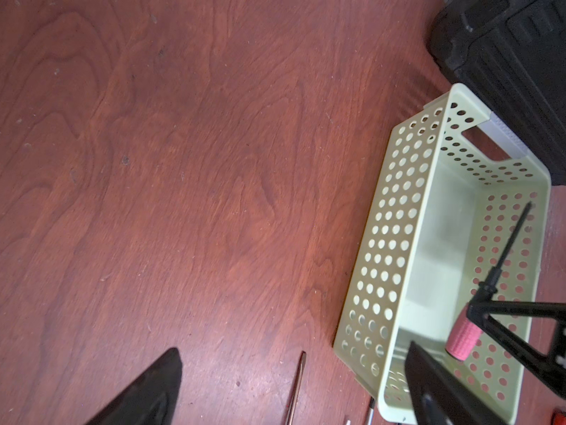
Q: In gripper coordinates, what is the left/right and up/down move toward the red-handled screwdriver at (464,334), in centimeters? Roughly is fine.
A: Go 17 centimeters right and 13 centimeters down.
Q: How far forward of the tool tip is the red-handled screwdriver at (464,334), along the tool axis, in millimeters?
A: I'd say 105 millimeters.
